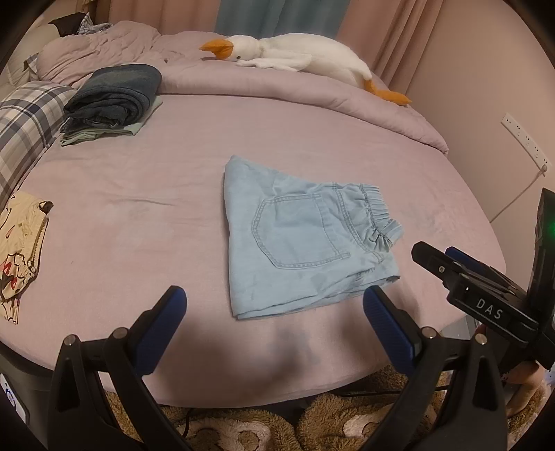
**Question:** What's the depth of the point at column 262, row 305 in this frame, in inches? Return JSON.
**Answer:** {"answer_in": 8.6}

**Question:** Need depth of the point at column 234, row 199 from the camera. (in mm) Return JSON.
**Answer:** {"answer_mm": 255}

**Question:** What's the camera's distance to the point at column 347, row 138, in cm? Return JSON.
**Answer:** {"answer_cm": 51.8}

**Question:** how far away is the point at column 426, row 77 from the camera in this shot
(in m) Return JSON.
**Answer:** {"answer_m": 1.033}

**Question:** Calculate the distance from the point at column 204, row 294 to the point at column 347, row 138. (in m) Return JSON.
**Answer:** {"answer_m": 0.510}

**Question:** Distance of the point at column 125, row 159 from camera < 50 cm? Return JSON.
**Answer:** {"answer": true}

